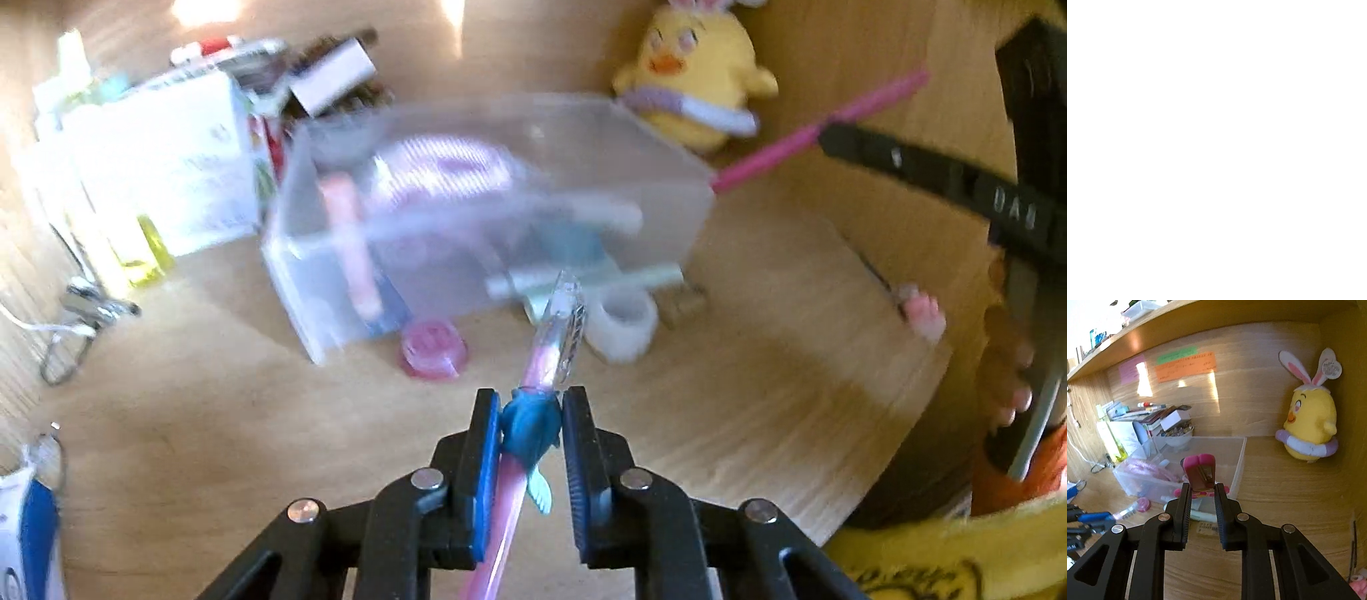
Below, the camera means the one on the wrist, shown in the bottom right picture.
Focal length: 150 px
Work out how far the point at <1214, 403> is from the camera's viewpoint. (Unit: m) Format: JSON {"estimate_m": 0.454}
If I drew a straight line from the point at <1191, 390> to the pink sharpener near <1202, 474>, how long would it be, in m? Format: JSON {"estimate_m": 0.392}
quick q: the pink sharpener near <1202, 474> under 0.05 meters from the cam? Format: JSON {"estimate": false}
